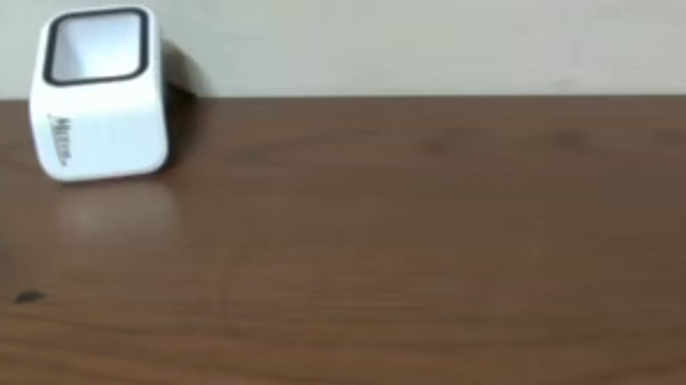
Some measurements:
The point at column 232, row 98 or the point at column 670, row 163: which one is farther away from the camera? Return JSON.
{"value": "point at column 232, row 98"}
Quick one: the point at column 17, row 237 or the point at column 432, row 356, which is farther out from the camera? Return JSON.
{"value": "point at column 17, row 237"}
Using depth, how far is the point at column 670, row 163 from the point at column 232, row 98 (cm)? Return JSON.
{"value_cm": 33.5}
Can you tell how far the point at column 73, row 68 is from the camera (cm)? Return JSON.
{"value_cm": 50.8}
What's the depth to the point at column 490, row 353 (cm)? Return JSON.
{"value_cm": 35.1}
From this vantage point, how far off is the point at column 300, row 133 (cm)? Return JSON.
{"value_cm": 56.3}
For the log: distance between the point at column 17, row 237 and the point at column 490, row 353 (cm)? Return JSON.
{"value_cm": 29.0}
